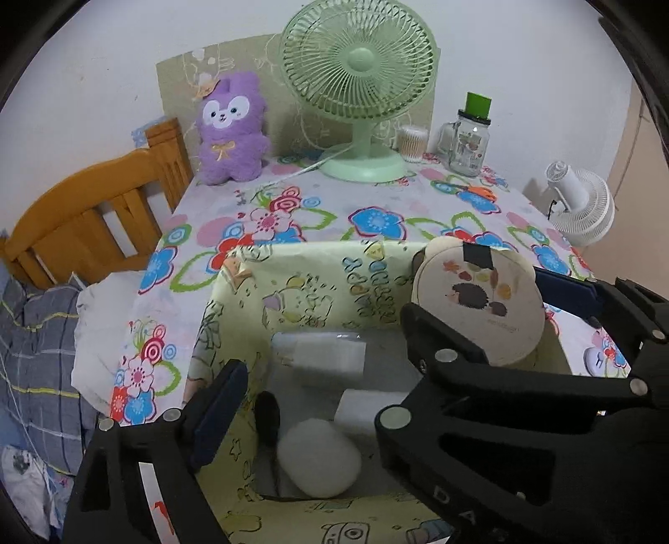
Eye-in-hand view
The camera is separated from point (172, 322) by 22.6 centimeters.
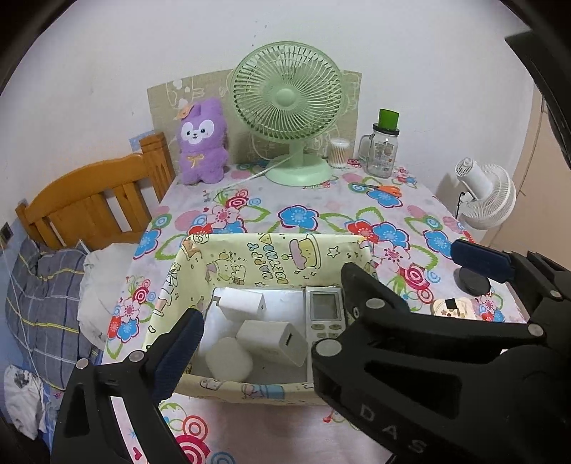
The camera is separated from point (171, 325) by 17.0 centimeters.
